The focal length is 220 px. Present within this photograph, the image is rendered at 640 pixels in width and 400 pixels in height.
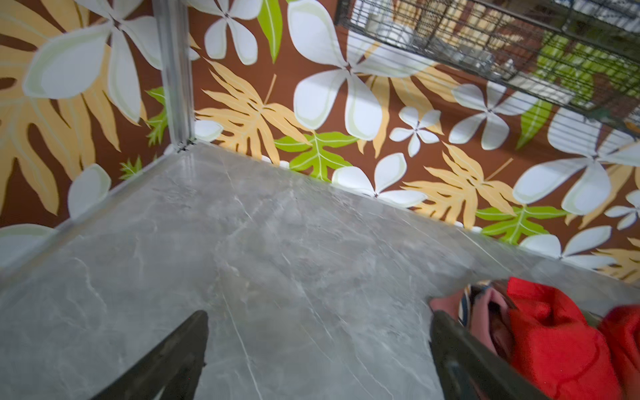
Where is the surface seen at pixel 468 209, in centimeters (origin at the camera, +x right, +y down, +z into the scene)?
(36.1, 2.6, 54.0)

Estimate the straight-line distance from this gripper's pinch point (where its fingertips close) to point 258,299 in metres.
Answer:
0.22

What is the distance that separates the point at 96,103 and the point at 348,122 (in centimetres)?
41.3

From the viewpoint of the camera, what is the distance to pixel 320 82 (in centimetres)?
43.5

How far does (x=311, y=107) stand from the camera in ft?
1.52

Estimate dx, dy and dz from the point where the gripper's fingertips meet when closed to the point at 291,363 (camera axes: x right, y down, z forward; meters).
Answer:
(-0.029, 0.118, 0.150)

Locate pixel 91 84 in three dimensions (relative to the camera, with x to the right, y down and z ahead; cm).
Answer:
(-31.8, -14.8, 31.3)

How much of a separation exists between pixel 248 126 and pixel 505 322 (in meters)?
0.54

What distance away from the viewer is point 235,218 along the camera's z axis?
0.37 metres

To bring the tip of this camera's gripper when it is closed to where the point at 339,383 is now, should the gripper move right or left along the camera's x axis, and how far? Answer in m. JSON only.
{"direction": "right", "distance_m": 0.023}

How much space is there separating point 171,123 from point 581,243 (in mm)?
996

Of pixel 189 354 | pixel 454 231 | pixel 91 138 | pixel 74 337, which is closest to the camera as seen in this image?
pixel 189 354

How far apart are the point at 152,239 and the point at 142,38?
0.31 meters

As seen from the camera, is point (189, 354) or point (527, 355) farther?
point (527, 355)

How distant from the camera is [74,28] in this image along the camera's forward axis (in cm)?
27.5

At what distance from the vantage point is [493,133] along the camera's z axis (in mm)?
439

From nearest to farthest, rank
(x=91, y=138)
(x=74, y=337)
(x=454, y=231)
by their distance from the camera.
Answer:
(x=74, y=337)
(x=91, y=138)
(x=454, y=231)

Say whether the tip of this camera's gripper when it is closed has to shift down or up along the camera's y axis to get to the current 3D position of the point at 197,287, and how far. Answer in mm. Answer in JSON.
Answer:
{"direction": "down", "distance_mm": 52}

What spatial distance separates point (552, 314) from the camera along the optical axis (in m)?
0.27

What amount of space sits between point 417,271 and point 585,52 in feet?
1.34

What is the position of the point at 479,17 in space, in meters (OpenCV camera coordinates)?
(0.248, -0.261, 0.346)

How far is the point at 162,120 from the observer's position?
0.47 m

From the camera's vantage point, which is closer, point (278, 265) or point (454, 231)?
point (278, 265)

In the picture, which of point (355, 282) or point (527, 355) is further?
point (355, 282)

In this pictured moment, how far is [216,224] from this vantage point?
350 millimetres

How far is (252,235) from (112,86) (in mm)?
301

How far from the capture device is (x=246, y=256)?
324 millimetres
